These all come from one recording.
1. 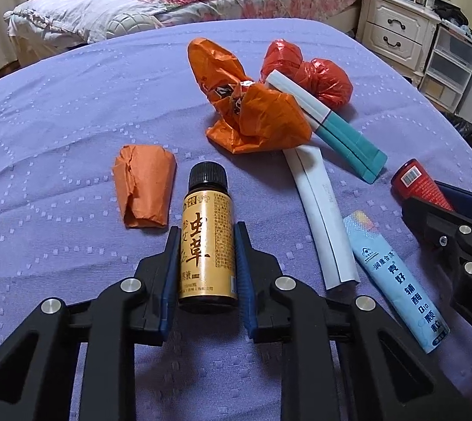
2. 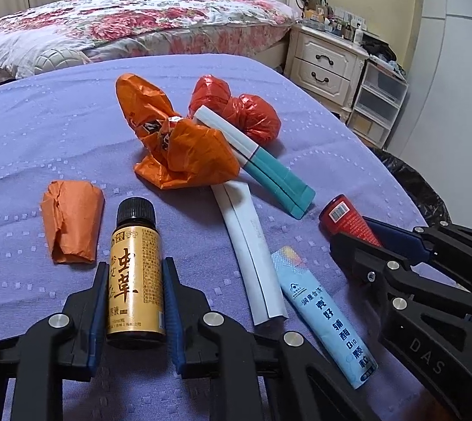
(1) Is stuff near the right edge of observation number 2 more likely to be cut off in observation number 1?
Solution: yes
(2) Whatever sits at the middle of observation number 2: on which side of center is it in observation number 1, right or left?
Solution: right
